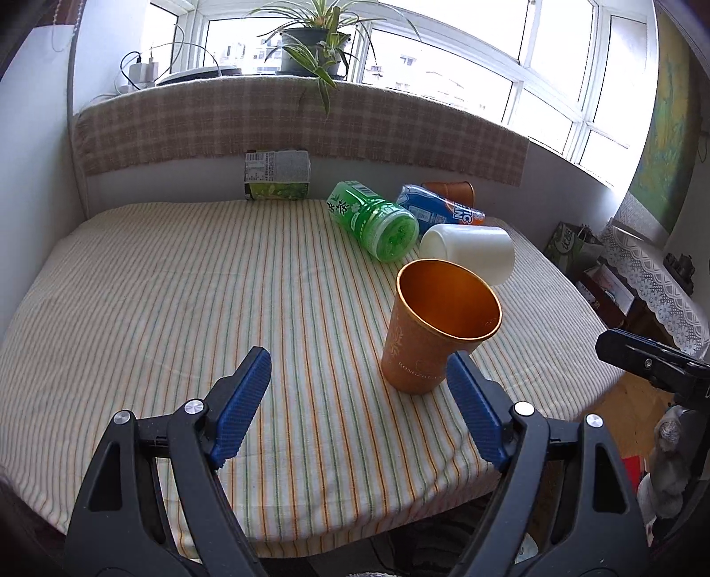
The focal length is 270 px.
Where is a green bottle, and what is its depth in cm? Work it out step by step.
Location: (385, 229)
Edges: (356, 239), (386, 200)
Size in pixels = √((386 - 356)² + (239 - 200)²) = 49 px
Real size ≈ 5.5 cm
Distance = focal length · real size / size in pixels = 270 · 5.5 / 49 = 30.3 cm
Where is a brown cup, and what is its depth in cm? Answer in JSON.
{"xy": [444, 311], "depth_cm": 20.4}
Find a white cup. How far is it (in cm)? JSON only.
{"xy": [484, 251], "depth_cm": 26.7}
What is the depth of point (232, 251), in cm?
28.8
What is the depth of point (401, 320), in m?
0.155
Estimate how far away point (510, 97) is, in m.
1.133
